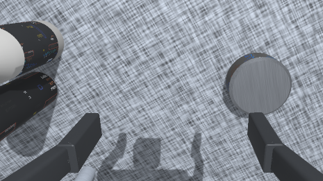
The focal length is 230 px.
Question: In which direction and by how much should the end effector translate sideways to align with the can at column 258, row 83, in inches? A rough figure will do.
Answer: Around 4 inches to the right.

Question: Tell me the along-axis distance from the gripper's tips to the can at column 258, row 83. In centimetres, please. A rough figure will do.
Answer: Approx. 16 centimetres.

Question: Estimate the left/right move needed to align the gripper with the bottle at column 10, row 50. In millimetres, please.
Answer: About 167 millimetres to the left.

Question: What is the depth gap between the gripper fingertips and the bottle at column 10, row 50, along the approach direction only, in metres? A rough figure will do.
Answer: Close to 0.09 metres.

